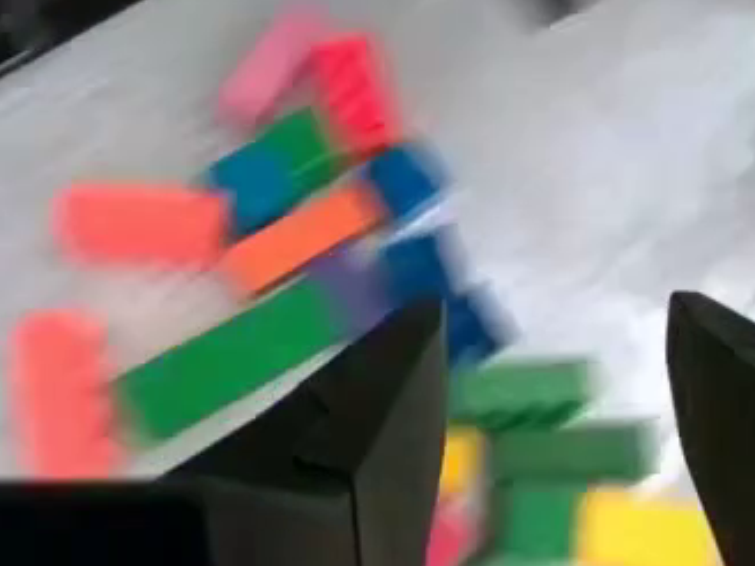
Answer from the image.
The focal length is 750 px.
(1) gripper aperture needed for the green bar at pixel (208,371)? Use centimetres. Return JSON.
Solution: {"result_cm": 3.0}
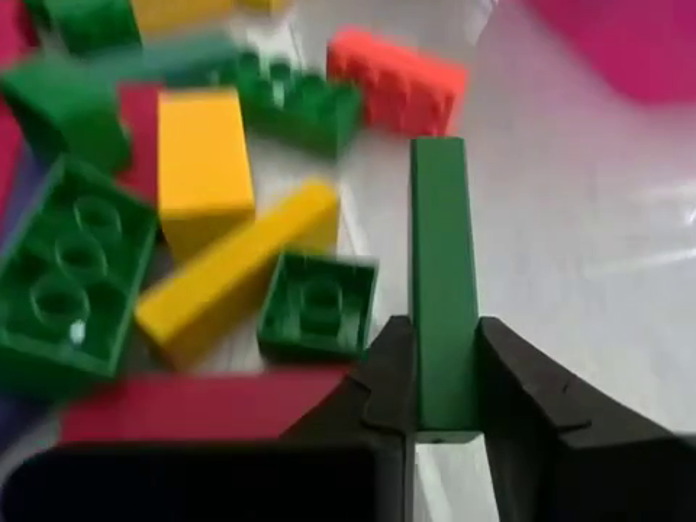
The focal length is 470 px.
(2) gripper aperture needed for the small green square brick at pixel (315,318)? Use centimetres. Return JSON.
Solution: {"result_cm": 3.2}
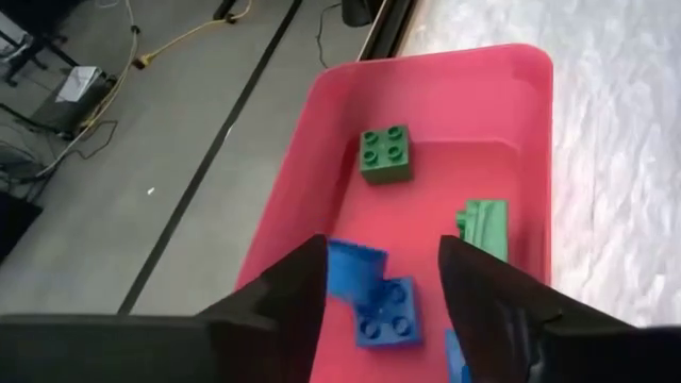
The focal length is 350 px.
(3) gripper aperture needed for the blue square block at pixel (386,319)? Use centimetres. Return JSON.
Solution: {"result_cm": 3.3}
